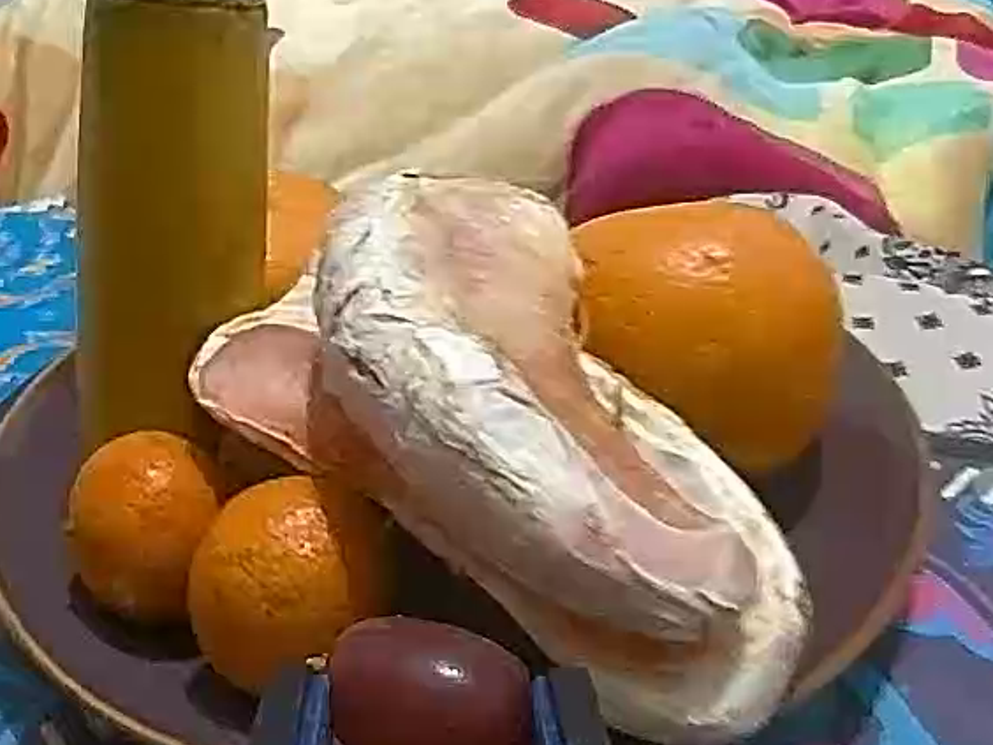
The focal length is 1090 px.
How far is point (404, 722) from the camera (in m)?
0.12
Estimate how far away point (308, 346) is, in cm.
18.9
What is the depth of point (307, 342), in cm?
19.0
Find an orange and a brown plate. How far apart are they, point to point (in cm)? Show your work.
Orange: pixel (706, 302), depth: about 19.2 cm
Brown plate: pixel (853, 501), depth: about 20.3 cm
Offset in the image plane: about 5.0 cm
Depth offset = 20.3 - 19.2 = 1.1 cm
Distance = sqrt(offset in the image plane^2 + depth offset^2) = sqrt(5.0^2 + 1.1^2) = 5.1 cm
